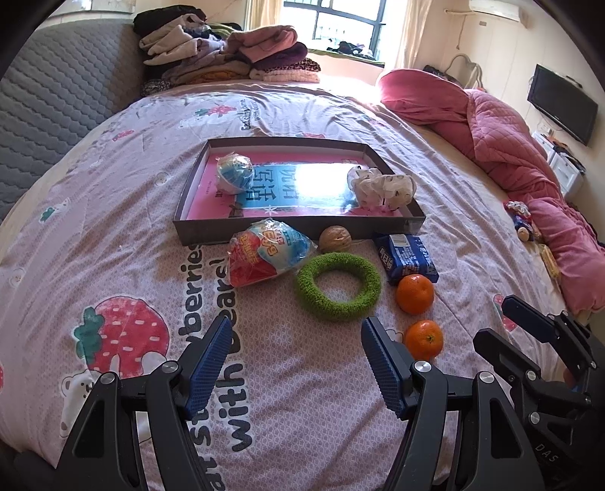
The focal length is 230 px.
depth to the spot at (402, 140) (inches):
20.9
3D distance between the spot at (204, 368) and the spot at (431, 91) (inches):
40.1
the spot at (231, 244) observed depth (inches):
7.8
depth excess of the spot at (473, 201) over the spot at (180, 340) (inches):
7.9
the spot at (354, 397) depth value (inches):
6.2
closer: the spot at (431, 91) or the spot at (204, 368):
spot at (204, 368)
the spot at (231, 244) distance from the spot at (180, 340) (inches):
3.7
